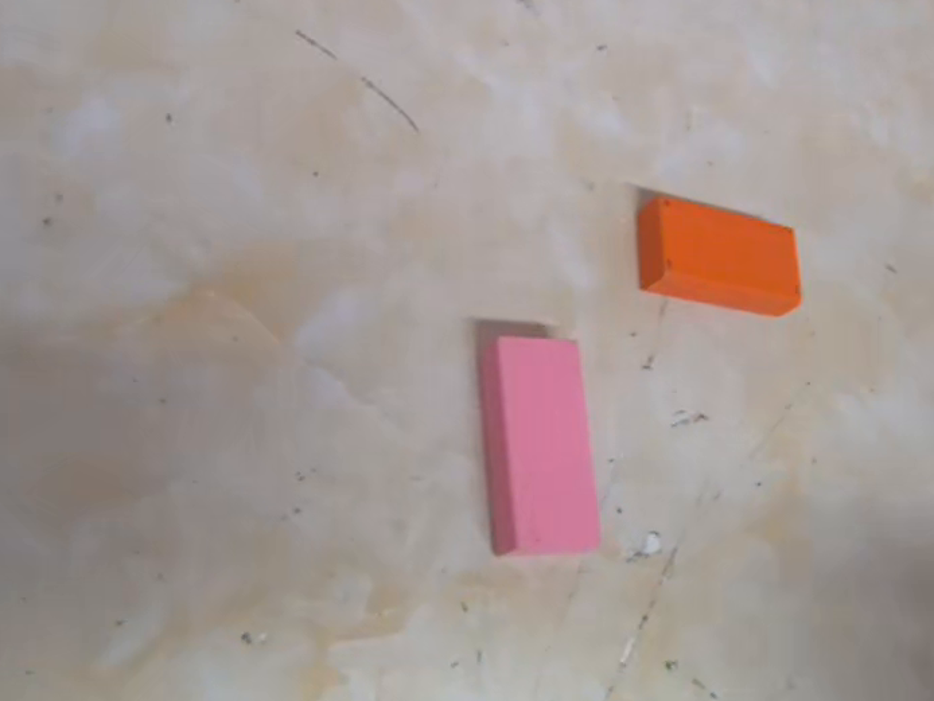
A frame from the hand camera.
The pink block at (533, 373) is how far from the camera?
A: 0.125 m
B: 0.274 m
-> B
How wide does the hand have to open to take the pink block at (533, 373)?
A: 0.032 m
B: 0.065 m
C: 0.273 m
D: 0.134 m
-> A
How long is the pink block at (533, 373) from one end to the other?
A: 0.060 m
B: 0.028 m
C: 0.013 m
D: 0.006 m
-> A
